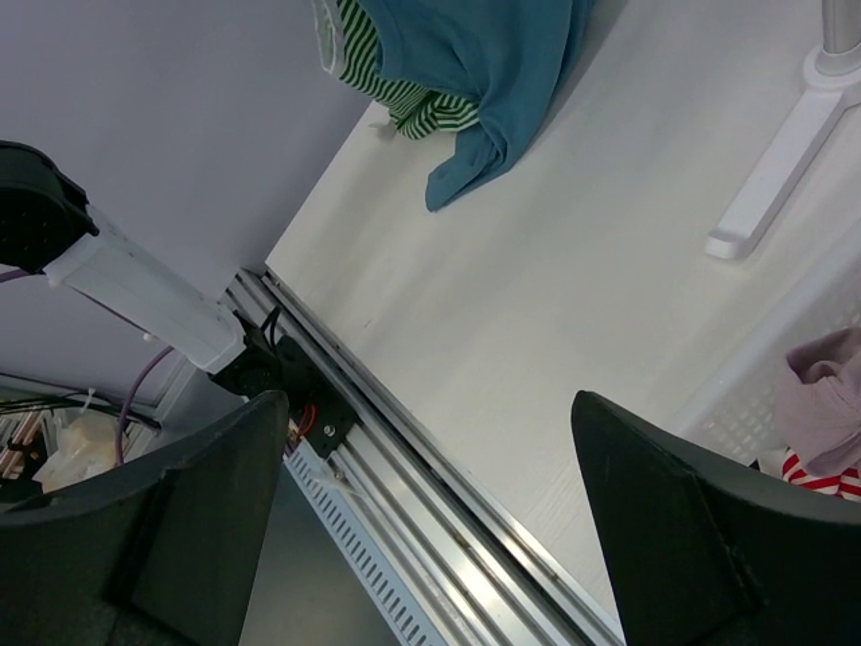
**Question:** Right or left: which way to slide the gripper toward the cloth at (817,389)?
**Answer:** Right.

